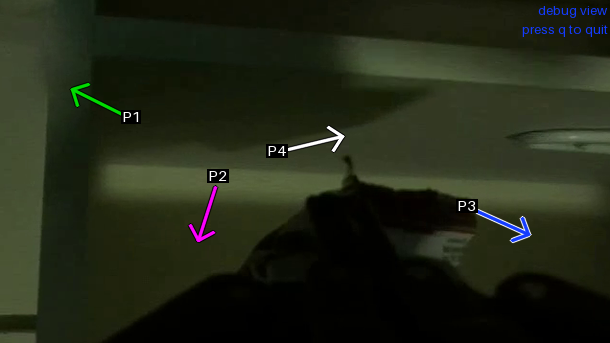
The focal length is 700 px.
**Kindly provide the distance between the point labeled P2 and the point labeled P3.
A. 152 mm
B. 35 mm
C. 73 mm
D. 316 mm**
D

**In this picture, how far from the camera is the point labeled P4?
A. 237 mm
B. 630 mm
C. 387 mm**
C

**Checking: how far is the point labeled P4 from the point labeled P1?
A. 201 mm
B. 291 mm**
A

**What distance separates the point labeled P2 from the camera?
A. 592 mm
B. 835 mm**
A

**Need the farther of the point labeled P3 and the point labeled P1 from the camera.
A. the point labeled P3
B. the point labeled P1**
A

